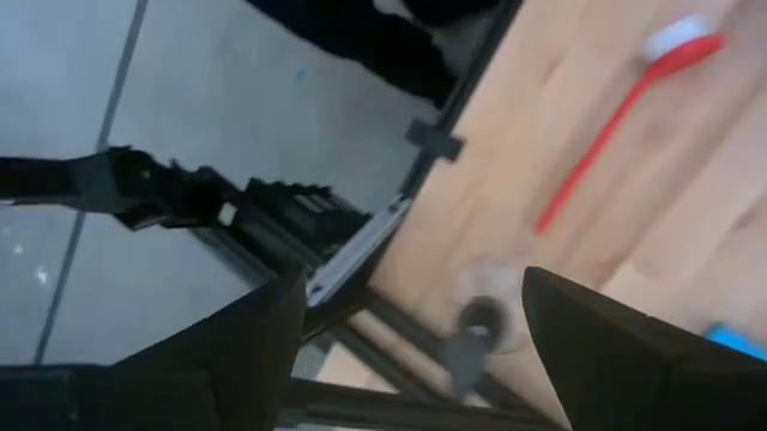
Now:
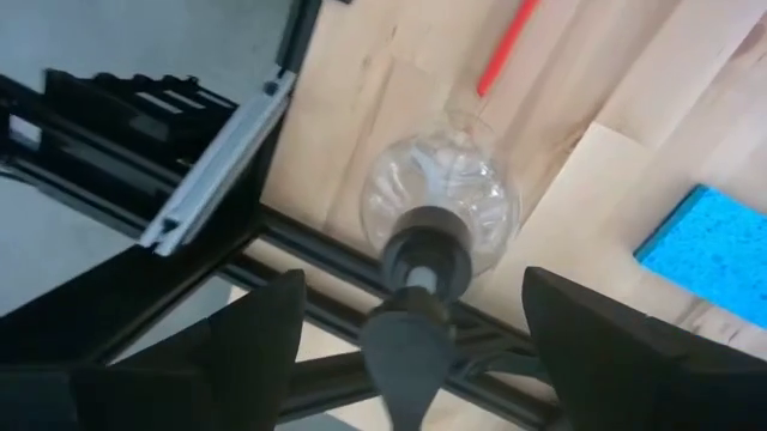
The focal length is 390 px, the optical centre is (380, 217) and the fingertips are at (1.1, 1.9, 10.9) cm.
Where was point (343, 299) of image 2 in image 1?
[413, 371]
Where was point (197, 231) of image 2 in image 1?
[330, 295]
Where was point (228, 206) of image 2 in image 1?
[348, 283]
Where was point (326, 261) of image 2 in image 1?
[407, 337]
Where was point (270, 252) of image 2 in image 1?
[369, 324]
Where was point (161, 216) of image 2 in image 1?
[312, 280]
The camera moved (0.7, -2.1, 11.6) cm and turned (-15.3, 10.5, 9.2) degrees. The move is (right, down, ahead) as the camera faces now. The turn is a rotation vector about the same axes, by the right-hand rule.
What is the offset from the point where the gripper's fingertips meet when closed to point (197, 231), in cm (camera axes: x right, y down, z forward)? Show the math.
Same point in image 1: (330, 295)
Lens distortion: small
Corrected for the turn = (330, 295) rotated by (15.3, -10.5, -9.2) degrees = (262, 204)
Parallax in x = 262 − 197 = 65 px
Pixels from centre = 262 − 380 = -118 px
Depth = (focal length × move right − pixels from centre × move ahead) / parallax = (390 × 0.7 − (-118) × 11.6) / 65 = (273 − (-1368.8)) / 65 = 1641.8 / 65 = 25.3 cm
Right of the camera = (x − centre x) × depth / focal length = (197 − 380) × 25.3 / 390 = -11.9 cm
Down from the camera = (y − centre y) × depth / focal length = (231 − 217) × 25.3 / 390 = 0.9 cm
Offset = (right, down, depth) − fingertips = (-11.9, 0.9, 25.3) − (1.1, 1.9, 10.9) = (-13.0, -1.0, 14.4) cm
If I closed now, would that point be between the fingertips? no
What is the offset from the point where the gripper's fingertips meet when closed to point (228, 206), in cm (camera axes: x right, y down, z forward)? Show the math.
Same point in image 1: (348, 283)
Lens distortion: small
Corrected for the turn = (348, 283) rotated by (15.3, -10.5, -9.2) degrees = (278, 189)
Parallax in x = 278 − 228 = 50 px
Pixels from centre = 278 − 380 = -102 px
Depth = (focal length × move right − pixels from centre × move ahead) / parallax = (390 × 0.7 − (-102) × 11.6) / 50 = (273 − (-1183.2)) / 50 = 1456.2 / 50 = 29.1 cm
Right of the camera = (x − centre x) × depth / focal length = (228 − 380) × 29.1 / 390 = -11.3 cm
Down from the camera = (y − centre y) × depth / focal length = (206 − 217) × 29.1 / 390 = -0.8 cm
Offset = (right, down, depth) − fingertips = (-11.3, -0.8, 29.1) − (1.1, 1.9, 10.9) = (-12.4, -2.7, 18.2) cm
If I closed now, would that point be between the fingertips? no
